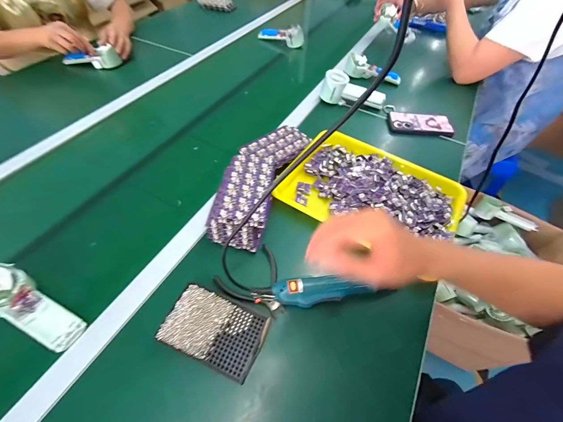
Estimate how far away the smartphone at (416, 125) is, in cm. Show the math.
Edge pixels: (387, 121), (452, 126)
Actual size across the line of sight ≈ 17.2 cm
Apparent size = √((452 - 387)² + (126 - 121)²) = 65 px
Focal length ≈ 260 px
Depth = focal length × actual size / apparent size = 260 × 17.2 / 65 = 68.8 cm
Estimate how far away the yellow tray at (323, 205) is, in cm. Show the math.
Edge pixels: (299, 165), (455, 231)
Actual size across the line of sight ≈ 34.2 cm
Apparent size = √((455 - 299)² + (231 - 165)²) = 169 px
Depth = focal length × actual size / apparent size = 260 × 34.2 / 169 = 52.6 cm
